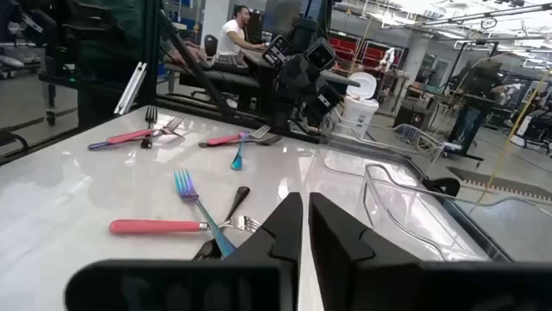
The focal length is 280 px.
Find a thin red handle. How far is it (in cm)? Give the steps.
Pixel: (123, 225)
Endpoints: (109, 226), (199, 226)
Apparent span = 199 − 109 = 90 px
Real span ≈ 9.6 cm
Depth = focal length × real span ÷ apparent span = 280 × 9.6 ÷ 90 = 29.9 cm
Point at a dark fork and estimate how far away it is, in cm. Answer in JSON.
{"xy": [147, 143], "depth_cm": 51.2}
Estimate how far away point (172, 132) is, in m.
0.595
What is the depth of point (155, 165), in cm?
45.7
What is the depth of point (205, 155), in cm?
53.7
